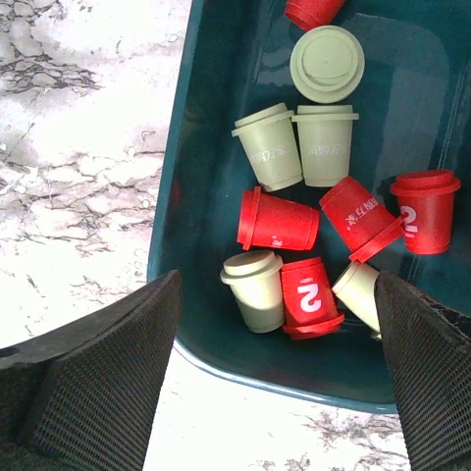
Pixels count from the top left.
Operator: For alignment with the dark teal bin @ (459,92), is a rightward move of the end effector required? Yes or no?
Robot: yes
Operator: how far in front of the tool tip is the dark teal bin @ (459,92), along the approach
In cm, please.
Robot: Moving straight along its axis, the tool tip reaches the level of the dark teal bin @ (459,92) after 12.7 cm.
